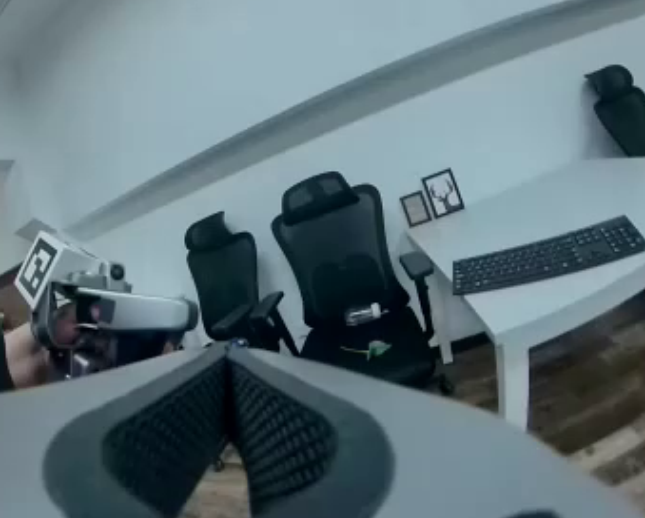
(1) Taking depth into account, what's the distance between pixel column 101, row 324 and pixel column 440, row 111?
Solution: Best guess: 151 centimetres.
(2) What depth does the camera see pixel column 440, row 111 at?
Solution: Looks like 127 centimetres.
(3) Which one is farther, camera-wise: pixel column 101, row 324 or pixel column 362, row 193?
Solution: I think pixel column 362, row 193.
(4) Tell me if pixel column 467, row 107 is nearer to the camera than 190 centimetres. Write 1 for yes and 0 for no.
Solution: 1
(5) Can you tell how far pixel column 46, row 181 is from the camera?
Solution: 141 centimetres or so.
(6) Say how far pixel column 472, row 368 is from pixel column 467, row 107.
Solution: About 126 centimetres, straight-line.
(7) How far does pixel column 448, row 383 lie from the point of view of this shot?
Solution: Looks like 137 centimetres.
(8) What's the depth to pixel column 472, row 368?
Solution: That's 146 centimetres.
